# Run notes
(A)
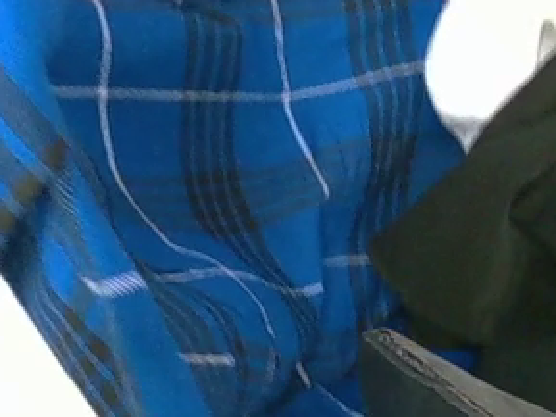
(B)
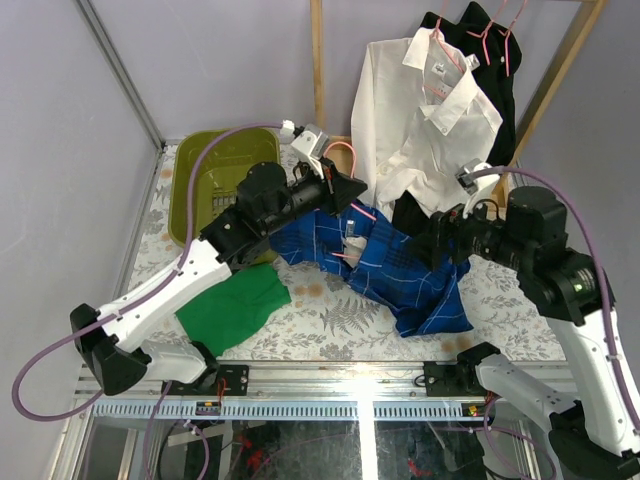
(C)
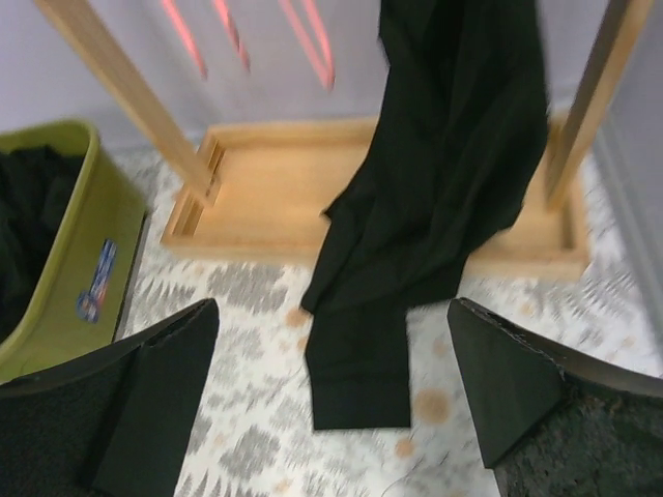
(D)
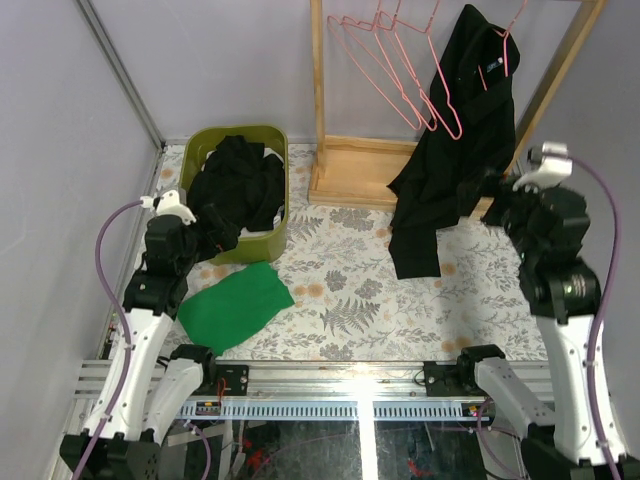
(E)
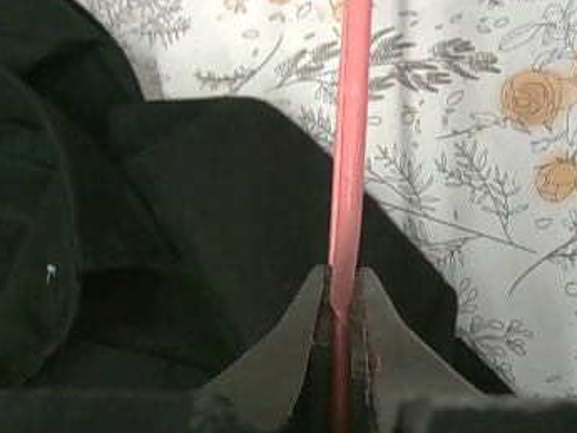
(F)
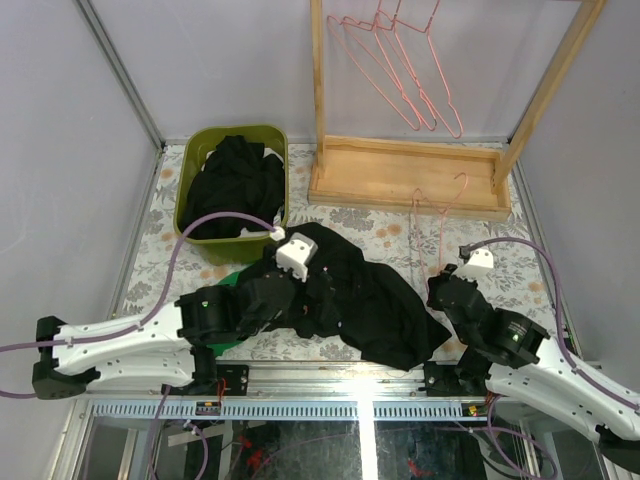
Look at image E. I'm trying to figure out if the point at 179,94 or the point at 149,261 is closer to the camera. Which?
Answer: The point at 149,261.
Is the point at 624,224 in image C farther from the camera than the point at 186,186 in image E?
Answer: Yes.
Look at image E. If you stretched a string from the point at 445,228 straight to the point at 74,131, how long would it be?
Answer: 167 mm.
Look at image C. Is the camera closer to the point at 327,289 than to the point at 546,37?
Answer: Yes.
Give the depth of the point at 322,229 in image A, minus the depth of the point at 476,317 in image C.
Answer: 308 mm.
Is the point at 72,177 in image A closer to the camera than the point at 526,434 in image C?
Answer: No.
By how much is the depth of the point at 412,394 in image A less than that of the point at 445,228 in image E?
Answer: 176 mm.
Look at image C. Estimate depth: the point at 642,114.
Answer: 532 mm.
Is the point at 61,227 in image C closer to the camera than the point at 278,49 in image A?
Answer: No.
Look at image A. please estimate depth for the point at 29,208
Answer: 174 mm.
